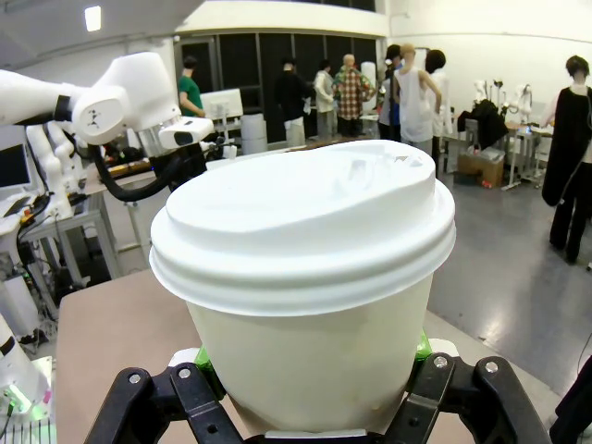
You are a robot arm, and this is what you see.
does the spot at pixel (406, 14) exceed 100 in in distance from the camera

yes

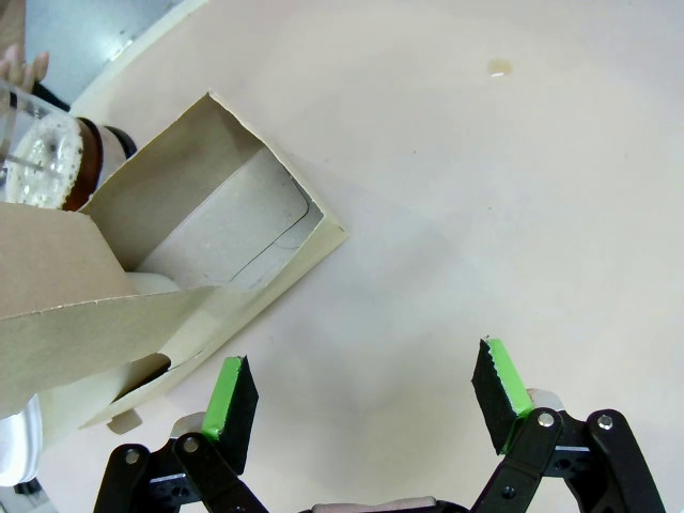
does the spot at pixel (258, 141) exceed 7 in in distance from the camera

yes

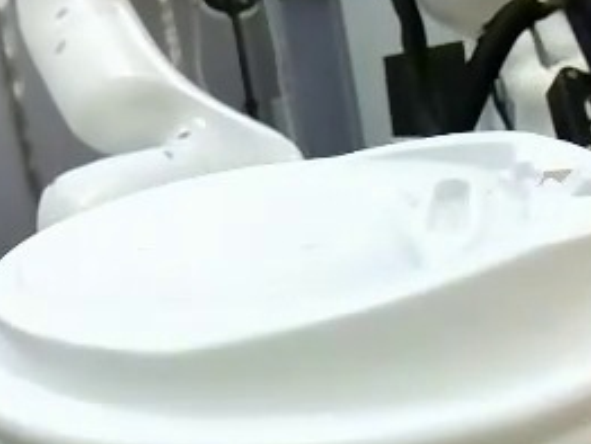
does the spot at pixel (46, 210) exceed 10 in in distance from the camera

yes

